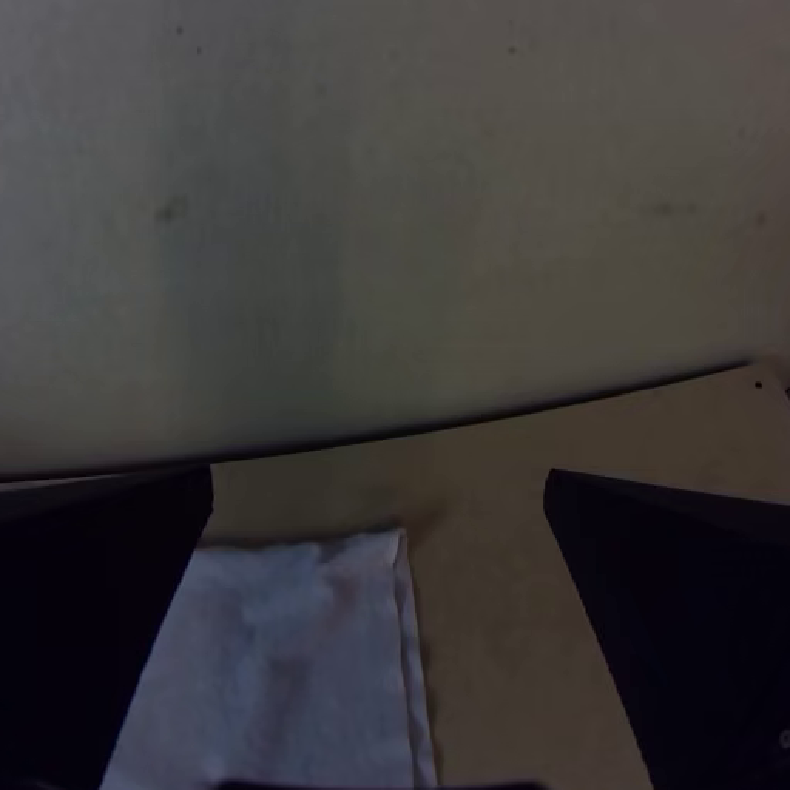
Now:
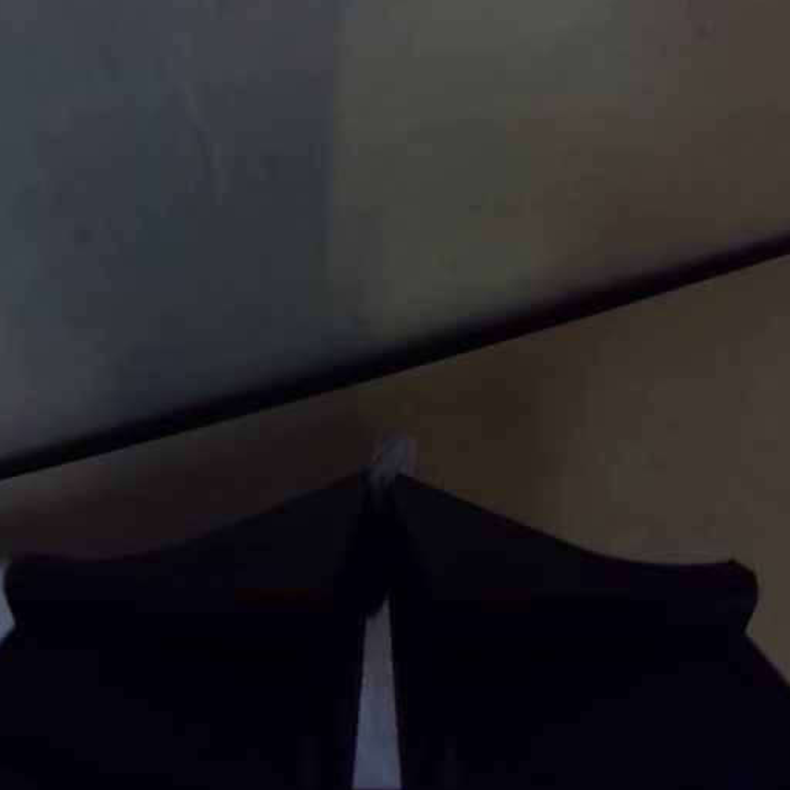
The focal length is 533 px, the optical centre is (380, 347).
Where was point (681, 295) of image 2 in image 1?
[566, 409]
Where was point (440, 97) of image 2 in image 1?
[424, 306]
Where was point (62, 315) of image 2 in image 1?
[240, 376]
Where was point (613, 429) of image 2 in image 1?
[510, 473]
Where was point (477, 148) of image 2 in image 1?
[441, 327]
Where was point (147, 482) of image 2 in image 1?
[255, 477]
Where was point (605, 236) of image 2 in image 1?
[516, 373]
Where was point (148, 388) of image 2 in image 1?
[266, 427]
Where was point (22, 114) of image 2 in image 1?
[260, 287]
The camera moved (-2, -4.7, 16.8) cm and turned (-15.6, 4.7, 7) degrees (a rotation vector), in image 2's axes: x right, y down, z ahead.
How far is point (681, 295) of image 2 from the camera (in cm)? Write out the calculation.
In image 1: (566, 409)
Lens distortion: too large to triangulate
Depth by eye ≈ 18.1 cm
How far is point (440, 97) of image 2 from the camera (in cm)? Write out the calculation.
In image 1: (424, 306)
Lens distortion: too large to triangulate
Depth by eye ≈ 10.7 cm
